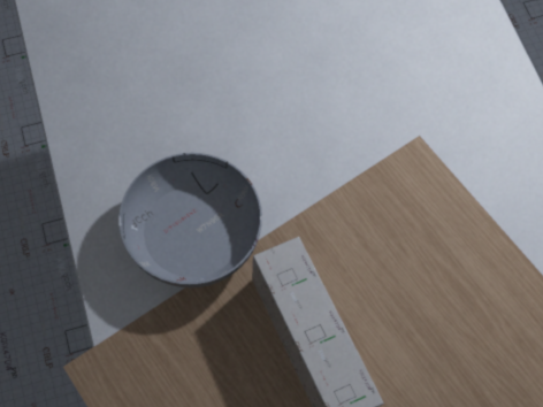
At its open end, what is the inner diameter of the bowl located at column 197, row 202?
approx. 125 mm
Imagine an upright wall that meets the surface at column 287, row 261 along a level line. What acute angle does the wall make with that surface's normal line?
approx. 0°
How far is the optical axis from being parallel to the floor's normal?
approx. 25°
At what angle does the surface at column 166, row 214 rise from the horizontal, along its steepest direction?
approx. 0°
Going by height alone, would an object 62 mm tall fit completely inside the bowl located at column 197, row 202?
no
